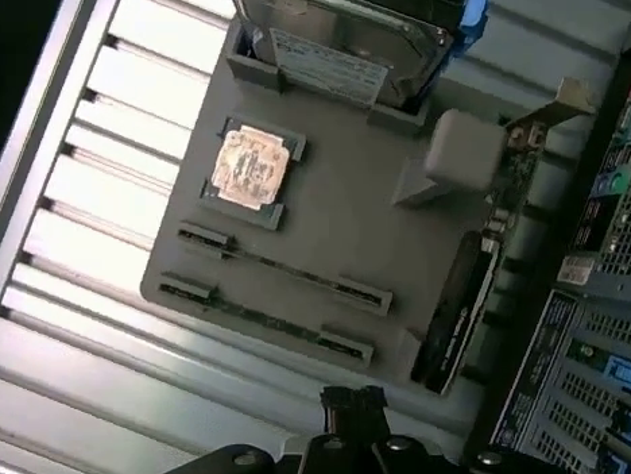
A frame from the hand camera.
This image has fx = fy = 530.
Is the gap between the camera and pixel (339, 232) smaller than 30 cm?
a: Yes
b: No
b: No
Is the gap between the camera and the hard drive near (329, 22) smaller than 30 cm?
a: Yes
b: No
a: Yes
Is the gap between the camera and pixel (6, 61) smaller than 70 cm?
a: Yes
b: No
b: No
Is the gap between the camera and pixel (506, 372) smaller than 60 cm?
a: Yes
b: No
a: Yes
Is the gap between the camera and pixel (530, 466) smaller than 5 cm?
a: Yes
b: No
b: No
Is the gap between the camera and pixel (549, 38) smaller than 18 cm?
a: Yes
b: No
b: No
Estimate the camera's range to pixel (159, 372).
a: 36.4 cm
b: 17.1 cm
a: 36.4 cm
